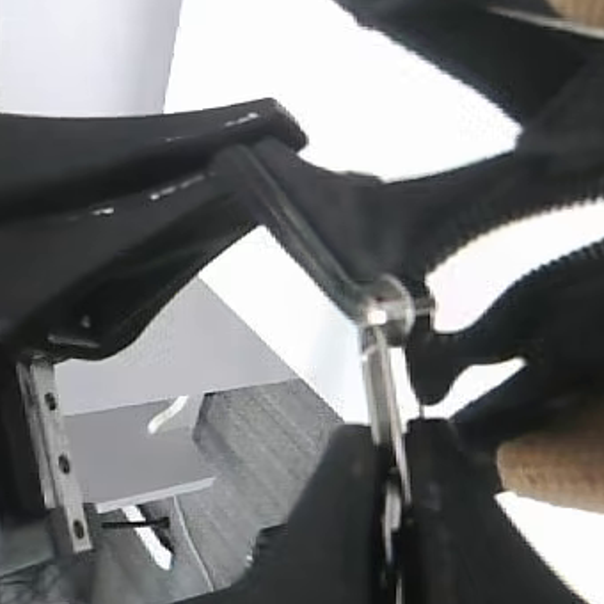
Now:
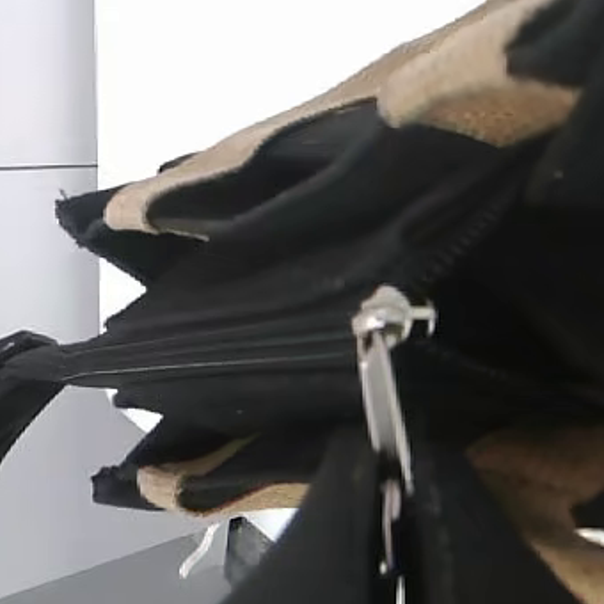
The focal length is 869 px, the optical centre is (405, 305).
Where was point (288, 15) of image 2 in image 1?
out of view
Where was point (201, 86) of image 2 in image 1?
out of view
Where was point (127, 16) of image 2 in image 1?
out of view
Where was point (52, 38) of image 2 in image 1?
out of view
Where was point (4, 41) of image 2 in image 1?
out of view
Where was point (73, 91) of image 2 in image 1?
out of view
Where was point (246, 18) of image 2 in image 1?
out of view
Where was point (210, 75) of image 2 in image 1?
out of view
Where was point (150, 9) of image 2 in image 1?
out of view
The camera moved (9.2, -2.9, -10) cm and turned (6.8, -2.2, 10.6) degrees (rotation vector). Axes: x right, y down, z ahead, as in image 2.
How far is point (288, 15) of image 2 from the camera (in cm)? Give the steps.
Match in image 1: out of view, so can't triangulate
Depth: about 49.0 cm
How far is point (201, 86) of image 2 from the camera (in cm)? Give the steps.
Match in image 1: out of view, so can't triangulate
Depth: about 58.1 cm
